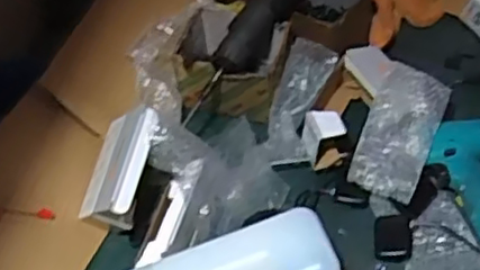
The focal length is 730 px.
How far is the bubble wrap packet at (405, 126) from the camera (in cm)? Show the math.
Edges: (423, 72), (375, 196)
Physical size ~ 16.3 cm
Size in the image = sqrt((423 - 375)**2 + (196 - 72)**2) = 133 px
Depth = focal length * physical size / size in the image = 730 * 16.3 / 133 = 89.5 cm
